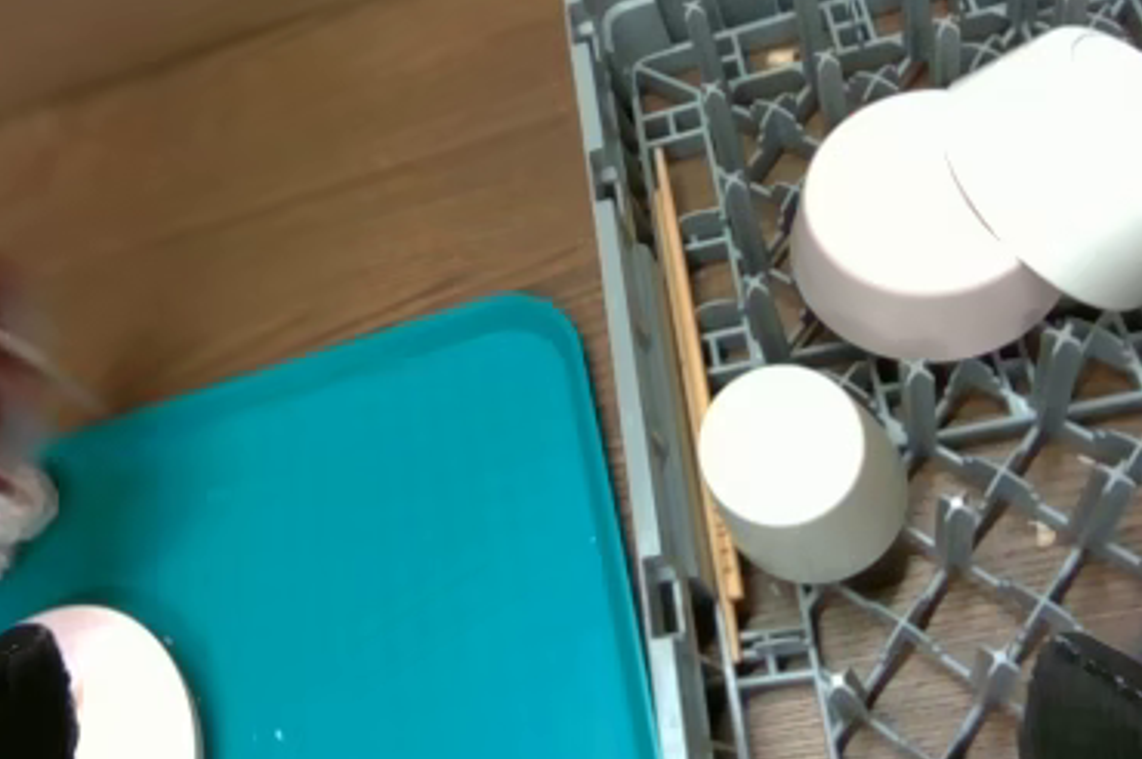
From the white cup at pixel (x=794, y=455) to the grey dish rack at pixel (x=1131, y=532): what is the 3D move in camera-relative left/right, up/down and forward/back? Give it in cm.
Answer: 15.4 cm to the right, 4.1 cm down, 6.6 cm forward
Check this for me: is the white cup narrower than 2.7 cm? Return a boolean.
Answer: false
